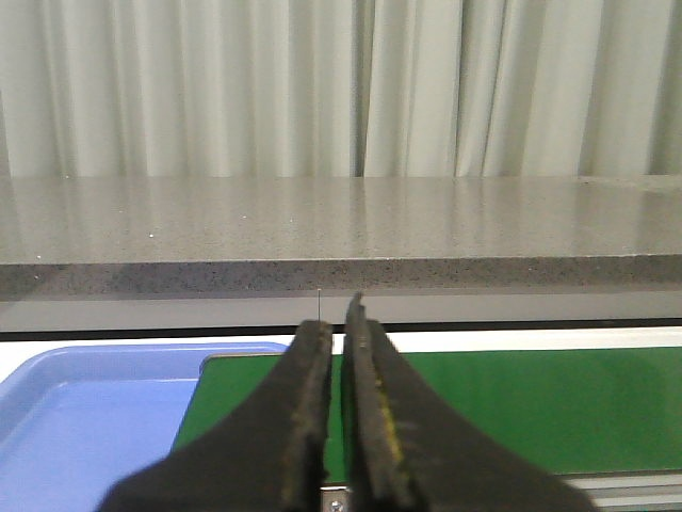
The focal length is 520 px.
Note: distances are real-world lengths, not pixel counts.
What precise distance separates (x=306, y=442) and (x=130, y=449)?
0.416 meters

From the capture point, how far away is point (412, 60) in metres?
1.158

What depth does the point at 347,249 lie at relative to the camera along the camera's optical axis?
65.0 cm

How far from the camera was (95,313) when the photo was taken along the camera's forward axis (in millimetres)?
620

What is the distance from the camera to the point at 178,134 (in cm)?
119.9

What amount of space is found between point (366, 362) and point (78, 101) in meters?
1.235

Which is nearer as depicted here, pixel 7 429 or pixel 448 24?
pixel 7 429

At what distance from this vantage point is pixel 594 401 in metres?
0.377

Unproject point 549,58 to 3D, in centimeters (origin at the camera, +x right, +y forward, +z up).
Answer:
(46.8, 118.8, 39.2)

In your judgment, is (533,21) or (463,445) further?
(533,21)

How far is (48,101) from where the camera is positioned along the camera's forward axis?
3.839ft

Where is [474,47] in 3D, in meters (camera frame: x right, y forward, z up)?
(0.291, 1.153, 0.405)

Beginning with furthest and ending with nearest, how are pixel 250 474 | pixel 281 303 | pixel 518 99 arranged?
1. pixel 518 99
2. pixel 281 303
3. pixel 250 474

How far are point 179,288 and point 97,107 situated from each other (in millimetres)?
743

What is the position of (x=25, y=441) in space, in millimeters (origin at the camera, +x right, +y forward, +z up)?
(-262, 436, -173)

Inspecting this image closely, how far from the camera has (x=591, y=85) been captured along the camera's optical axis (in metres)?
1.180

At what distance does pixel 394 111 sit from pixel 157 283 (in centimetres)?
75.9

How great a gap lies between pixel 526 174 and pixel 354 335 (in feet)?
4.062

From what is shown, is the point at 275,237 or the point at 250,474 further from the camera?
the point at 275,237

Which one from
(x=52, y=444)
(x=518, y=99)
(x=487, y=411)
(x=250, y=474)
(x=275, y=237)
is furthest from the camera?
(x=518, y=99)

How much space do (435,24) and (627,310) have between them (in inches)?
28.98

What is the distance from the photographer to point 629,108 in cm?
122.4

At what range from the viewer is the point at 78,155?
1178 mm
